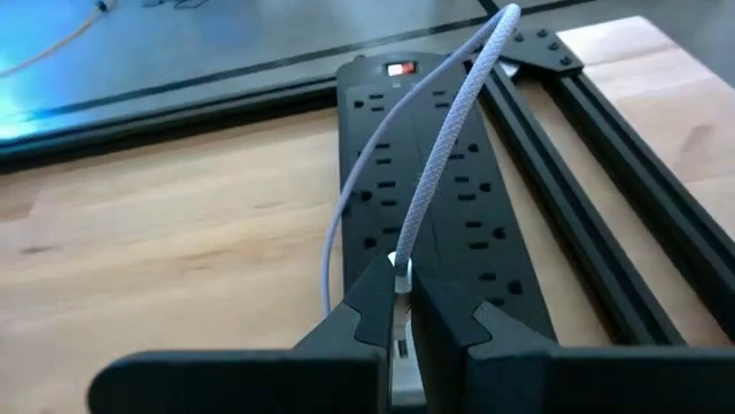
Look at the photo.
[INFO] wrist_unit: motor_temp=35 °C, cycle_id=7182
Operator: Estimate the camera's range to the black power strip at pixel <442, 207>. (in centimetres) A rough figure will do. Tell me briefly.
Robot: Looks like 20 cm.
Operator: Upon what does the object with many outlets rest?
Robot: The black power strip rests on a light wooden surface.
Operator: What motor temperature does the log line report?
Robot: The log line reports a motor temperature of 35 °C.
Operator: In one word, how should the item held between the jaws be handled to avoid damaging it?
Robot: Gently.
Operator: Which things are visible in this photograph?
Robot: A black power strip, a pale braided cable with a white end, black metal rails, a wooden surface and black gripper jaws are visible.
